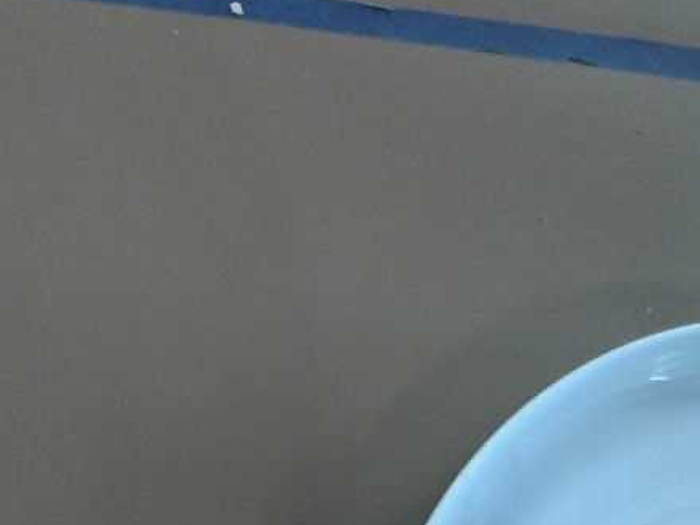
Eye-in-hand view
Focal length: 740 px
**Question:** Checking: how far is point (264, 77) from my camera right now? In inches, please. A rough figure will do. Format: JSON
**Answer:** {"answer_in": 7}

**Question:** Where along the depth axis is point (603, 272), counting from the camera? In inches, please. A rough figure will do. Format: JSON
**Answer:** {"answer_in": 7}

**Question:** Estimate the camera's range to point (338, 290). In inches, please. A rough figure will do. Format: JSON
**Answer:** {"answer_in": 7}

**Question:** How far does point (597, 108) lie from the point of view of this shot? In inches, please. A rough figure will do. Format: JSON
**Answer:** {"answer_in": 8}

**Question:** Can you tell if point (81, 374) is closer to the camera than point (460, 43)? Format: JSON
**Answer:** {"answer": true}

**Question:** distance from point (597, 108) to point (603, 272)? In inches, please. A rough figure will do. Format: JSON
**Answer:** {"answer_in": 2}

